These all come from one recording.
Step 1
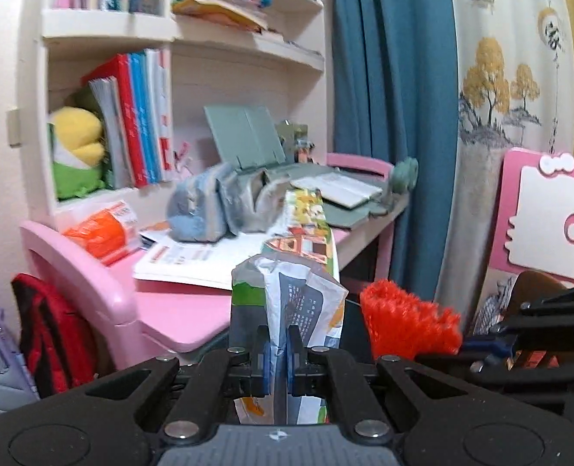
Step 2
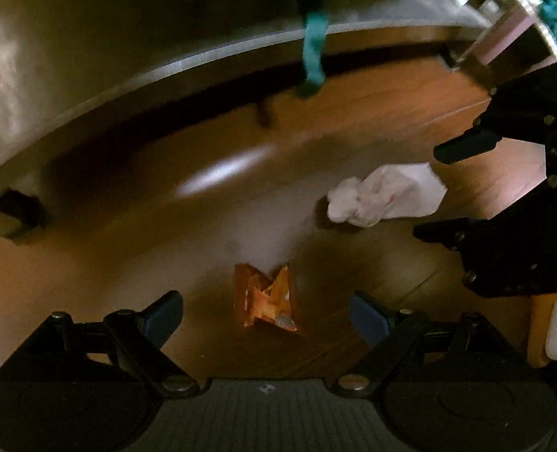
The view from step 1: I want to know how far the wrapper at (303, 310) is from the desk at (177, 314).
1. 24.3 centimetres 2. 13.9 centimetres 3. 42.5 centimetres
1
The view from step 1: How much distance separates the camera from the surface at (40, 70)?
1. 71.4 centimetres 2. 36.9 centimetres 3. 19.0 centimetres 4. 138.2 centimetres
2
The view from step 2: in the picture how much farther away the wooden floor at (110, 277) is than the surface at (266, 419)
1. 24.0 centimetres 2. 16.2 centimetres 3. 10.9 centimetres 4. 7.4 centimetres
2
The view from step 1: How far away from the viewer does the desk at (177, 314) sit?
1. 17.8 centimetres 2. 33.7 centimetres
2
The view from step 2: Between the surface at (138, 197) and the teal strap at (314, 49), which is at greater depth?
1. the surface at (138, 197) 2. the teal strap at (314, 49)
1
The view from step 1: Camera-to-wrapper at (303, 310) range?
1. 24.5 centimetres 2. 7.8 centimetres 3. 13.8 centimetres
3
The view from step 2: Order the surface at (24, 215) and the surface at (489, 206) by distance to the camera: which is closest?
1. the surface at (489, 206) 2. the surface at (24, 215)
2
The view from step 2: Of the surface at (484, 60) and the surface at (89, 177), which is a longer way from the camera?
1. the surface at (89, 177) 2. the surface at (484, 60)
2
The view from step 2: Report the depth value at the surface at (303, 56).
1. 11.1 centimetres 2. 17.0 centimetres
2
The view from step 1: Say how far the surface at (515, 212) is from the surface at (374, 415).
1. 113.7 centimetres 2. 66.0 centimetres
1
